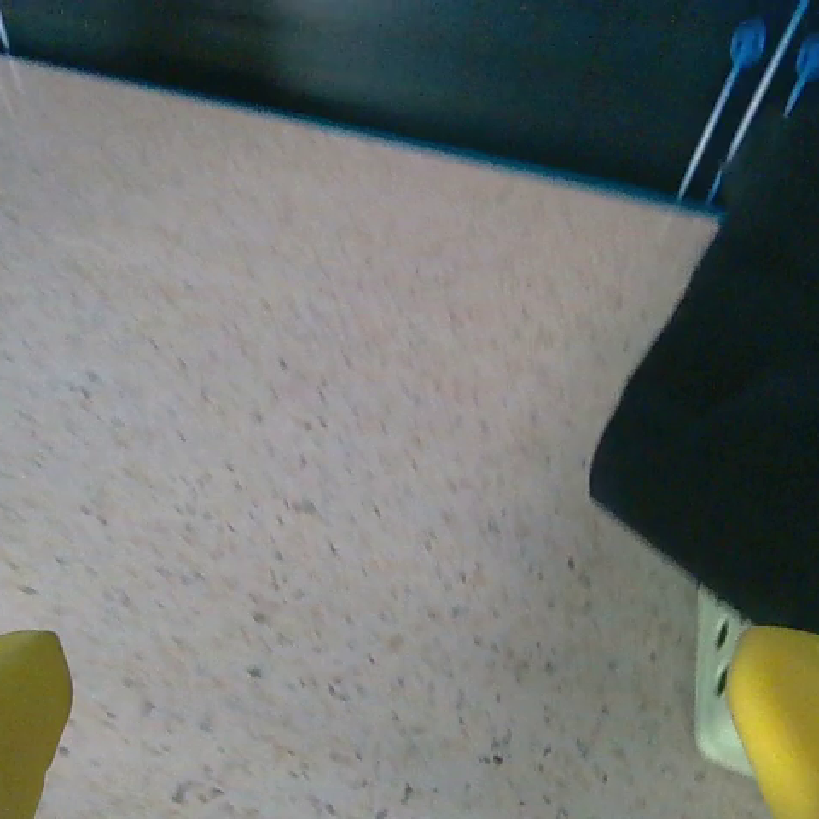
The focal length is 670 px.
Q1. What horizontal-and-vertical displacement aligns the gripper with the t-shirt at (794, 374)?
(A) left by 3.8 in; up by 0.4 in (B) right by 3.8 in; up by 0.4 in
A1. (B) right by 3.8 in; up by 0.4 in

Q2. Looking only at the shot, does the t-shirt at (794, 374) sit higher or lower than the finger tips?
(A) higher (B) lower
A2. (A) higher

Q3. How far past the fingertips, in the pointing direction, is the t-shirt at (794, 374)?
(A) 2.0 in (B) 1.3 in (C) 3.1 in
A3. (C) 3.1 in

